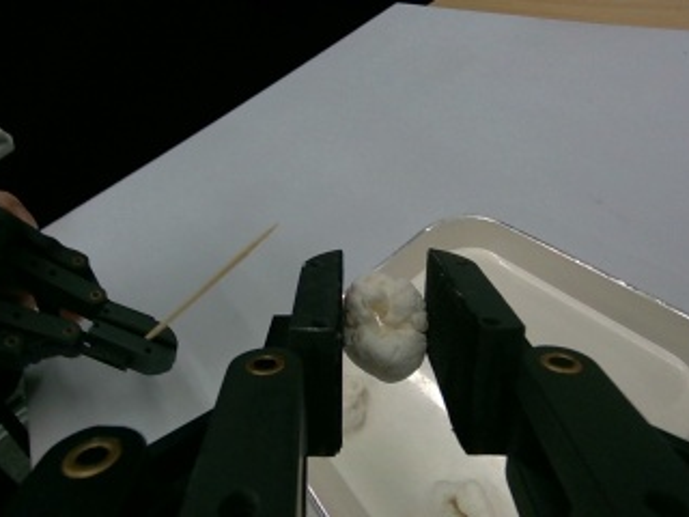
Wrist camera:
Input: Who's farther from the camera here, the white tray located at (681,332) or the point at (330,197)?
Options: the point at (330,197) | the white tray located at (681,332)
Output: the point at (330,197)
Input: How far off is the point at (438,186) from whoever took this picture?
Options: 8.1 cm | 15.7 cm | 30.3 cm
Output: 30.3 cm
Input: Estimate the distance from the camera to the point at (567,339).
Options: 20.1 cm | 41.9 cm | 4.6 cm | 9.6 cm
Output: 20.1 cm
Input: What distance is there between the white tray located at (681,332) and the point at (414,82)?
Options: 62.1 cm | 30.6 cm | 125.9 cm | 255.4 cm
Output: 30.6 cm
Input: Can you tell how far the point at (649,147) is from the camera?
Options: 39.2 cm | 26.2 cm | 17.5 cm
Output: 26.2 cm
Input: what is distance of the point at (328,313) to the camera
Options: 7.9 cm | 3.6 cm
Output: 7.9 cm
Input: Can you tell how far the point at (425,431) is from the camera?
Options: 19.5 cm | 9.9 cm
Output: 19.5 cm
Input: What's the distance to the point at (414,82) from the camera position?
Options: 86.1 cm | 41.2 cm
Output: 41.2 cm
